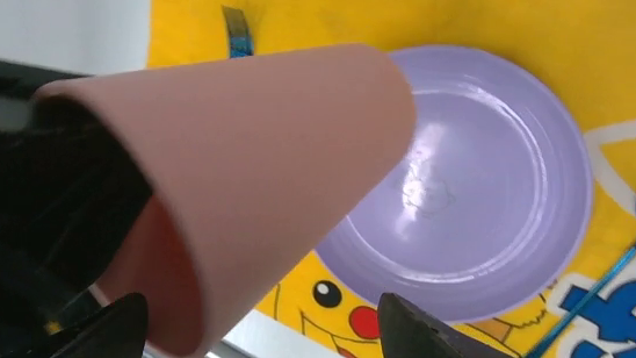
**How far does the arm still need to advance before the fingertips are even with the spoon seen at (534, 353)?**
7.1 cm

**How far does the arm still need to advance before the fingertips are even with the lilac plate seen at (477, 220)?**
13.6 cm

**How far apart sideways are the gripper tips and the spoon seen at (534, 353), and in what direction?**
20.3 cm right

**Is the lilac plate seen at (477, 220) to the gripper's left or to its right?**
right

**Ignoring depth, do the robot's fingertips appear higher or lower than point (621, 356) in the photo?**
higher

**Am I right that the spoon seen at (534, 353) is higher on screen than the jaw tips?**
no

